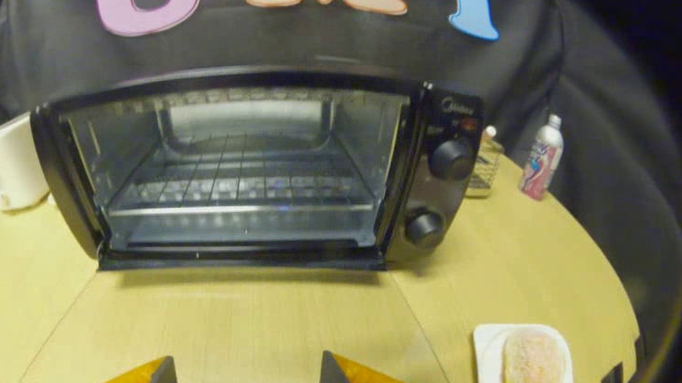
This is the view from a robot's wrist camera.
The spot at (431, 316) to the toaster oven door @ (239, 336), how far in metres? 0.172 m
In this picture, how far from the camera is the spot at (193, 242) in metres? 0.229 m
From the camera's point of view, which is nearer: the toaster oven door @ (239, 336) or the white appliance @ (8, 161)? The toaster oven door
